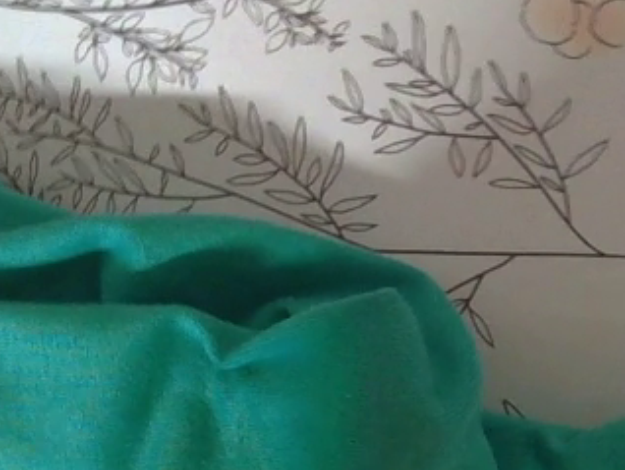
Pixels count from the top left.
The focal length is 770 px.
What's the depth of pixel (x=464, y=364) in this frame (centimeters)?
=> 11.7 centimeters
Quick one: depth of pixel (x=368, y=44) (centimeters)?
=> 13.1 centimeters
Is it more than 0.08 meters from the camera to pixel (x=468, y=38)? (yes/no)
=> yes
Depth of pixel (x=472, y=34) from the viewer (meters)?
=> 0.126 meters
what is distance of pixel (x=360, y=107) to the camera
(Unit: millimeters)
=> 132 millimeters
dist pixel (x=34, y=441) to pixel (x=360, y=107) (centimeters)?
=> 7.3 centimeters
